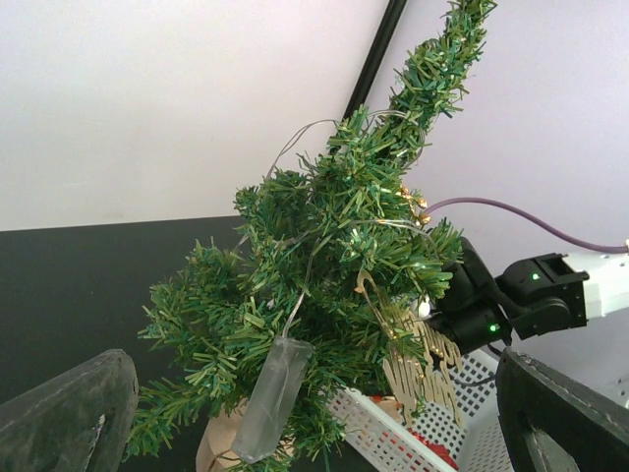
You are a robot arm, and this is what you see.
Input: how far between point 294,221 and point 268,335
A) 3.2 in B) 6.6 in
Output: A
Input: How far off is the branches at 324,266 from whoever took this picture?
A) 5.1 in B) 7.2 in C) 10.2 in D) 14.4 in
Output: C
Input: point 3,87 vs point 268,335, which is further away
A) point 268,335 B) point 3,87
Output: B
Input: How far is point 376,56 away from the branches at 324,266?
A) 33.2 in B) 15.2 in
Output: A
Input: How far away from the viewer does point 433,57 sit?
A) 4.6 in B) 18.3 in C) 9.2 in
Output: C
